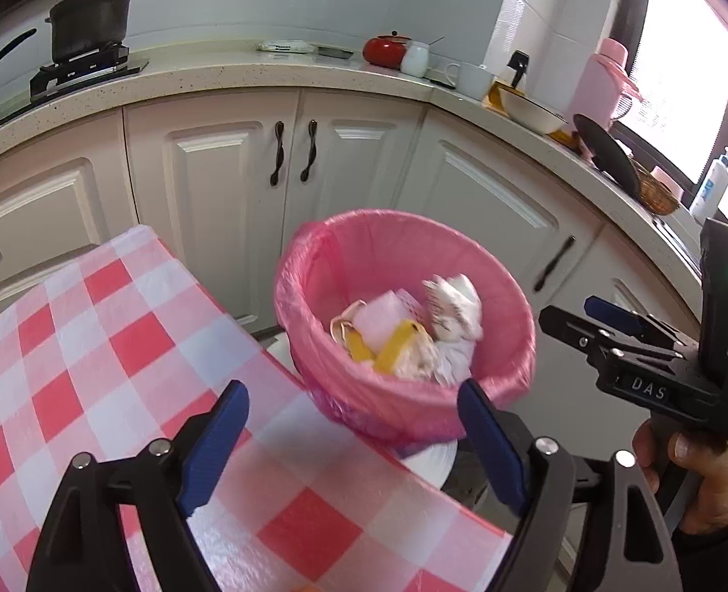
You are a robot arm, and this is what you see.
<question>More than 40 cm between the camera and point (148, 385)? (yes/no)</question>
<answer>no</answer>
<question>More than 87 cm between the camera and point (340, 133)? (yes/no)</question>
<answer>no</answer>
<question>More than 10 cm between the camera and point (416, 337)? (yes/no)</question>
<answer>yes</answer>
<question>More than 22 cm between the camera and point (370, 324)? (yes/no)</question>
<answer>yes</answer>
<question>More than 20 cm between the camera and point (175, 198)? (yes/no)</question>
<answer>yes</answer>
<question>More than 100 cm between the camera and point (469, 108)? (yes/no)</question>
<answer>no</answer>
